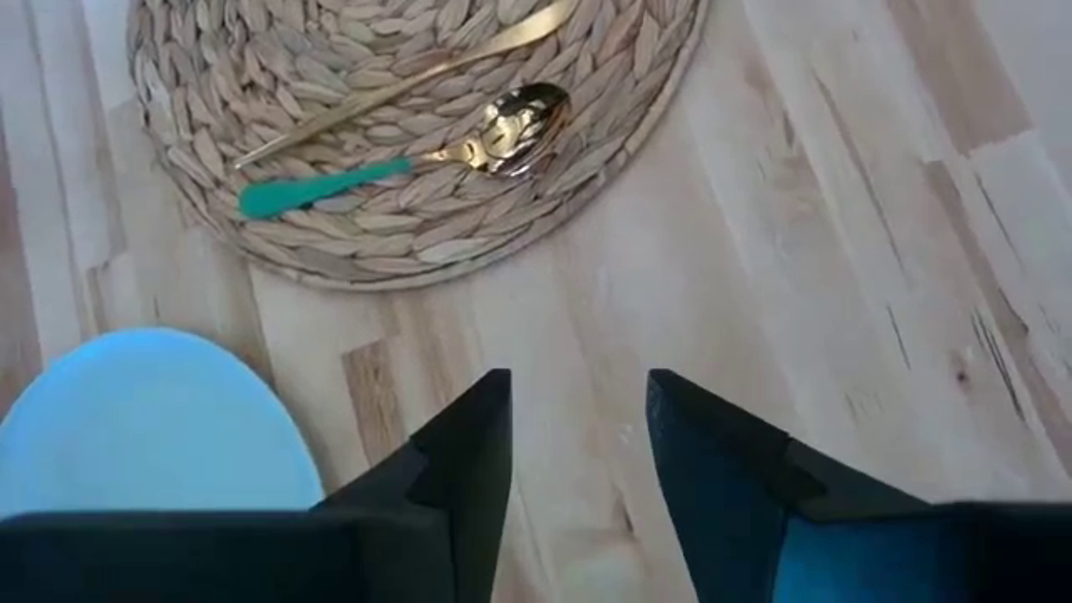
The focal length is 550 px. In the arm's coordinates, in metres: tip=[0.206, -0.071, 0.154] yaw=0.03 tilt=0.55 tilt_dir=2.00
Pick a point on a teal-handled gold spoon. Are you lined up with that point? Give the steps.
Teal-handled gold spoon: pixel (419, 156)
Spot straight below the gripper: (636, 389)
Gap right in the picture ≈ -0.111 m
Gap up in the picture ≈ 0.123 m
Picture right, in the arm's axes = (cos(yaw), sin(yaw)) = (cos(0.03), sin(0.03)) = (1.000, 0.030)
Picture up, in the arm's axes = (-sin(yaw), cos(yaw)) = (-0.030, 1.000)
Move = gap right * picture right + gap up * picture up = -0.111 * (1.000, 0.030) + 0.123 * (-0.030, 1.000) = (-0.115, 0.120) m
New position = tip + move = (0.206, -0.071) + (-0.115, 0.120) = (0.091, 0.049) m
Distance to move = sqrt((-0.115)^2 + 0.120^2) = 0.166 m
Lined up (within 0.02 m)? 0.166 >= 0.02, so no
